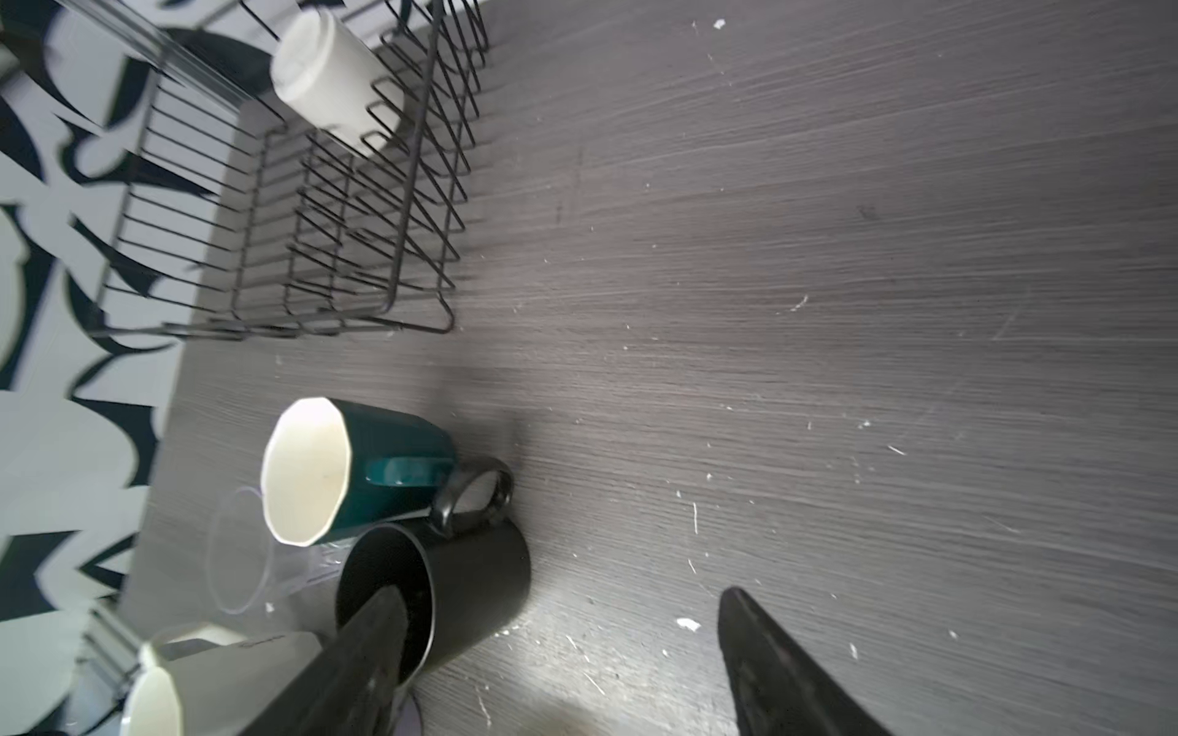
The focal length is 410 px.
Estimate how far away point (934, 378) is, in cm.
21.3
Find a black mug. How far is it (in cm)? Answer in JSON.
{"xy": [456, 560], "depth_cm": 23.5}
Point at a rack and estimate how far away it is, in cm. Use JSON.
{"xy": [280, 233], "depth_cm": 53.1}
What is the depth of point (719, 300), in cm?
27.2
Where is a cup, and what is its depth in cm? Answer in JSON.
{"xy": [329, 75], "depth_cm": 33.9}
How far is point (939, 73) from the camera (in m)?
0.24
